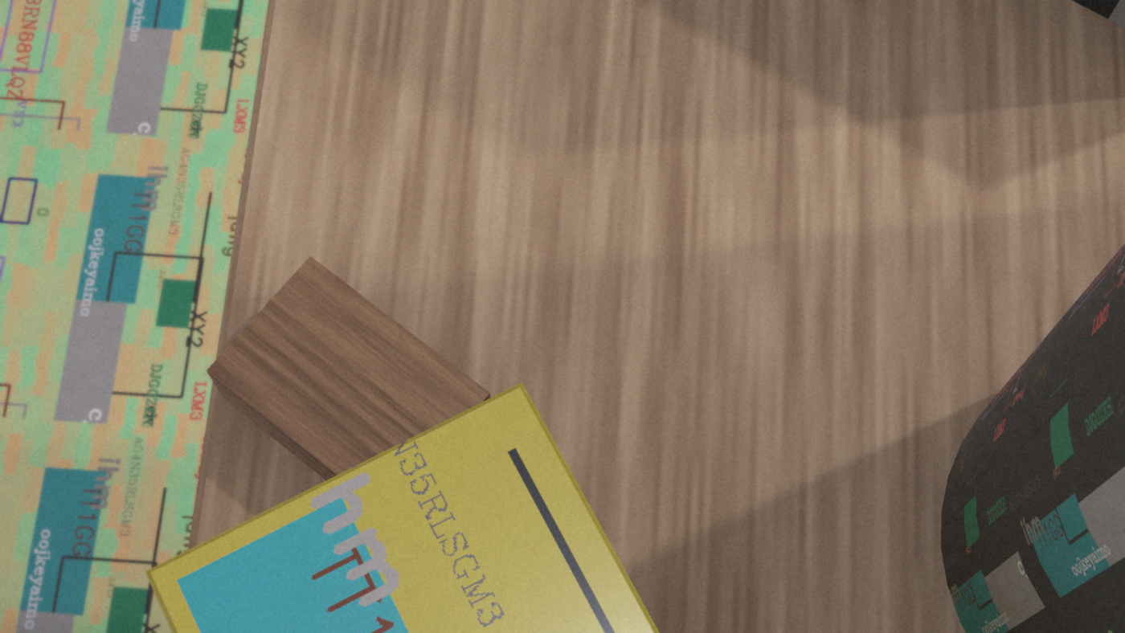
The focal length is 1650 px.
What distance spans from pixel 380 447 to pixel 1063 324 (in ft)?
0.400

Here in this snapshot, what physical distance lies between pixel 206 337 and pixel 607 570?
3.046ft

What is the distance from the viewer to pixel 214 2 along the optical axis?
122.2 centimetres

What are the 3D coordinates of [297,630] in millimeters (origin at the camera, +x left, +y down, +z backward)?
(38, 45, -235)

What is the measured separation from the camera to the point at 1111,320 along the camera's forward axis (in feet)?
0.707

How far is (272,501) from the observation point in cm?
31.4

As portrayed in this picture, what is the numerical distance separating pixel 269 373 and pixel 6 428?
0.868m

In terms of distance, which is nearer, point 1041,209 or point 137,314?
point 1041,209

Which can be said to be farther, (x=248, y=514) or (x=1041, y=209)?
(x=1041, y=209)

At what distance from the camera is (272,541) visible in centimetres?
23.9

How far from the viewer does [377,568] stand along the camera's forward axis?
23.8cm

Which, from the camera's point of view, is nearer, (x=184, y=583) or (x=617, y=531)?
(x=184, y=583)

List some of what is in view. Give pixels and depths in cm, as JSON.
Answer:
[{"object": "block", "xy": [337, 374], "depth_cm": 30.5}]

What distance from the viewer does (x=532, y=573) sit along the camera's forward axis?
0.238 metres

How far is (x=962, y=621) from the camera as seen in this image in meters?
0.300

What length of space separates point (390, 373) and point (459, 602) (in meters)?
0.077

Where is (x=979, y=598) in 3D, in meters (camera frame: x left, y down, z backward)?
(-0.072, 0.049, -0.286)

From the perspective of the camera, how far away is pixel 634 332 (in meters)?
0.326
